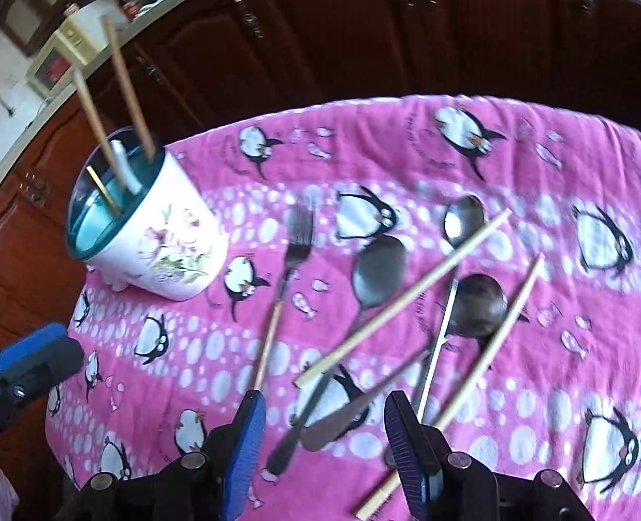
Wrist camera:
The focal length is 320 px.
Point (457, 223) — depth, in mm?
219
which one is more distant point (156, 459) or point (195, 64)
point (195, 64)
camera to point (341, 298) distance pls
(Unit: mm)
226
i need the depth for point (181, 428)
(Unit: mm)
212
